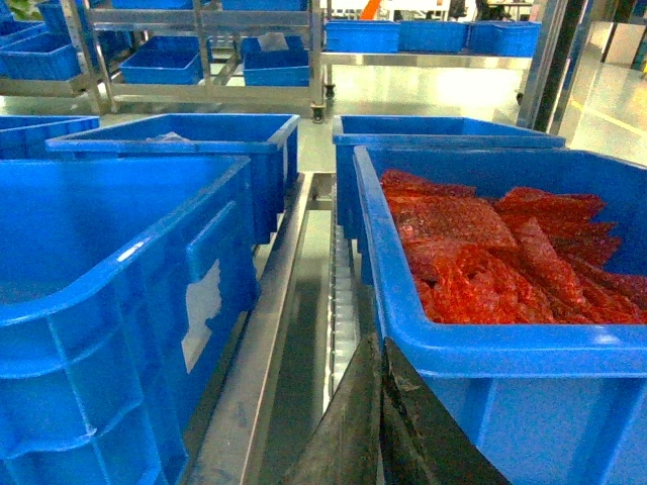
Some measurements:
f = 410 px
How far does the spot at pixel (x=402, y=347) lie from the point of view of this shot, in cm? 16.4 centimetres
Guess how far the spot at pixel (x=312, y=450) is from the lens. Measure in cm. 6.5 centimetres
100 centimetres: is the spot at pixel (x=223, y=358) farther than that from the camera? No
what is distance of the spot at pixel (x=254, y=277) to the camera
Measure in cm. 46.8 centimetres
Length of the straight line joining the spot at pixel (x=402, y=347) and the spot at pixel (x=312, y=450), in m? 0.105 metres
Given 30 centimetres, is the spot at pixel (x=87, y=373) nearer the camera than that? Yes
